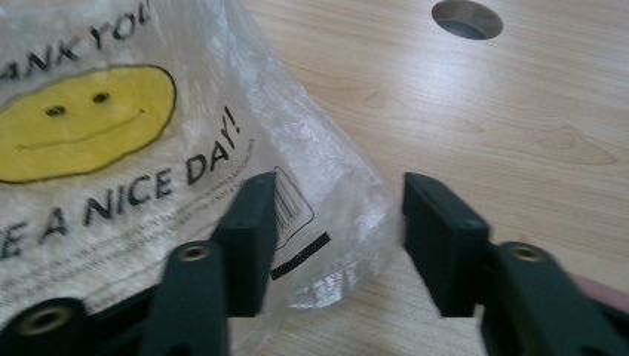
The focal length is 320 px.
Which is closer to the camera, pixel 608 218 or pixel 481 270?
pixel 481 270

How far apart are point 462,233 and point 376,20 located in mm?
191

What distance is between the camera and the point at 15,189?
0.432 ft

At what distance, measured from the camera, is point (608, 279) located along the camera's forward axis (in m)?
0.130

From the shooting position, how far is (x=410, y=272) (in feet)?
0.418

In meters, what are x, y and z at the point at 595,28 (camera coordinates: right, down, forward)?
(0.199, -0.105, 0.226)

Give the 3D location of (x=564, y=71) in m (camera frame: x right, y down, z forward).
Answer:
(0.156, -0.066, 0.199)

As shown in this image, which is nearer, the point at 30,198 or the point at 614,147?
the point at 30,198

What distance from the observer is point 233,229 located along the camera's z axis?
0.071 m

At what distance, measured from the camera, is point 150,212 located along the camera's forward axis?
0.114m

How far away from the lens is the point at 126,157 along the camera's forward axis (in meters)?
0.136

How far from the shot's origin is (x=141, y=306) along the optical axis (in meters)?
0.062

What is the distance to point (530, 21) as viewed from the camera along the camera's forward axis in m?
0.228

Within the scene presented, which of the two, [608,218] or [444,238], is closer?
[444,238]

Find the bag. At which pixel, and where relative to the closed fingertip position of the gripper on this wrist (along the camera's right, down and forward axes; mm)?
[149,149], offset (-79, -19, 24)

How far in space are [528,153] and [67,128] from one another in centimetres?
22.3

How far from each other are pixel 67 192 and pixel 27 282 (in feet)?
0.117

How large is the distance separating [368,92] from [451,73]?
0.183 feet
